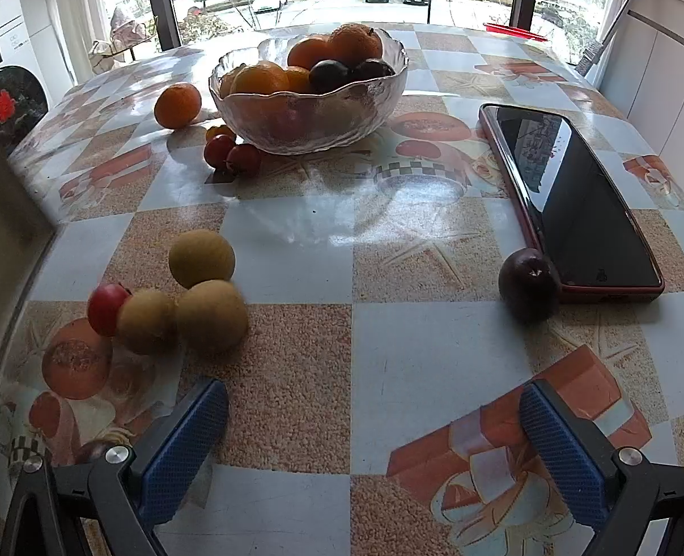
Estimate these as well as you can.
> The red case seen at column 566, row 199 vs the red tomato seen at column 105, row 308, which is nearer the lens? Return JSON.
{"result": "red tomato"}
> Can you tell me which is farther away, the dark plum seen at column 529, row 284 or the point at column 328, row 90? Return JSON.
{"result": "point at column 328, row 90"}
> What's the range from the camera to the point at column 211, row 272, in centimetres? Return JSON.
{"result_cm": 13.1}
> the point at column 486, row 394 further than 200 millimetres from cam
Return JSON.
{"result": false}
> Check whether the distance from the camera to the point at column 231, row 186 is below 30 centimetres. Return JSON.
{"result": true}
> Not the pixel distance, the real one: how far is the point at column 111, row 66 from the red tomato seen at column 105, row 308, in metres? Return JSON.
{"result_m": 1.701}
